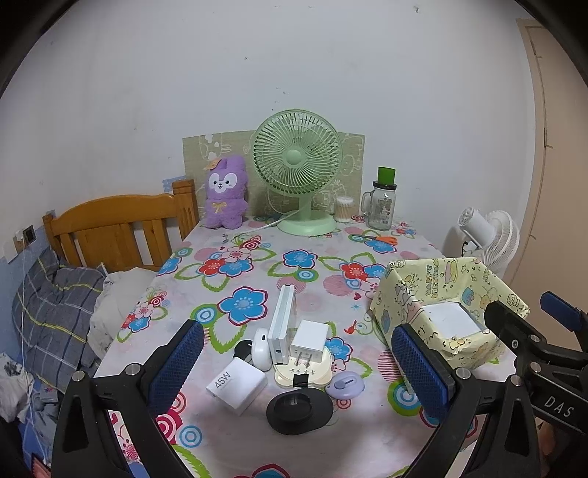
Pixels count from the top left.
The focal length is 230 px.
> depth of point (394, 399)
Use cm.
20.8 cm.
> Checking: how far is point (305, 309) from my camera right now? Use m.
0.355 m.
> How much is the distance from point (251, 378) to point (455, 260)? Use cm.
34.1 cm.
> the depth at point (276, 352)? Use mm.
241 mm.
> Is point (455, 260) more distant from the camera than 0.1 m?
Yes.
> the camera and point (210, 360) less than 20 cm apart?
No.
